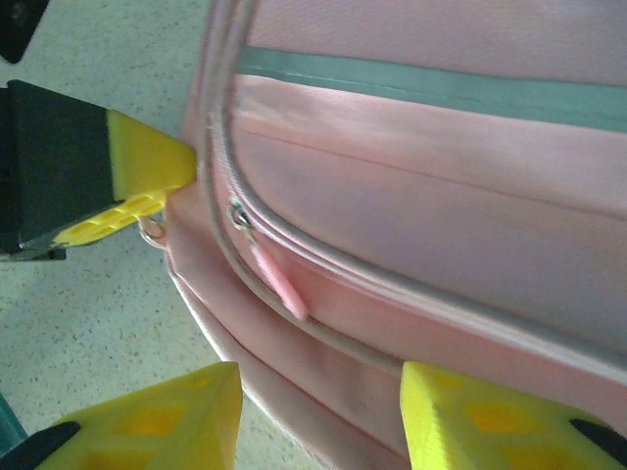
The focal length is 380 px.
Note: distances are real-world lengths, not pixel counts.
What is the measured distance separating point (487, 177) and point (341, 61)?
5.9cm

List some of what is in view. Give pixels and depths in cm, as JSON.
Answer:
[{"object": "bag", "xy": [441, 166], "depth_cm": 11.6}]

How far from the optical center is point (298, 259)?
135mm

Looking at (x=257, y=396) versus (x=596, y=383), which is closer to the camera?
(x=596, y=383)

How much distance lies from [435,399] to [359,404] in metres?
0.07

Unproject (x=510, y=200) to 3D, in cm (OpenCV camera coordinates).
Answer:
(5.6, -1.1, 11.0)

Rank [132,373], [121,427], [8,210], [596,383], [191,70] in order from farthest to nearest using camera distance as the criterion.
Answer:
1. [191,70]
2. [132,373]
3. [8,210]
4. [596,383]
5. [121,427]

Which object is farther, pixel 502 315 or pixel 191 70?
pixel 191 70

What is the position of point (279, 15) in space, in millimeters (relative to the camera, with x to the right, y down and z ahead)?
(-12, -78, 133)

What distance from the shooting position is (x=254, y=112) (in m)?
0.14

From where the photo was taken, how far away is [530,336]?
4.23 inches

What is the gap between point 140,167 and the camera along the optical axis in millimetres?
149

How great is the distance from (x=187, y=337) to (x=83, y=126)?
0.16 metres

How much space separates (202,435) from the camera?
0.07 meters

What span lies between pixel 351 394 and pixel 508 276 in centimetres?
6.5

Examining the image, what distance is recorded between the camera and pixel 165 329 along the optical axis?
0.27 meters

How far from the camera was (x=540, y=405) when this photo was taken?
6.7 centimetres

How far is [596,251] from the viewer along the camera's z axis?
0.10 metres
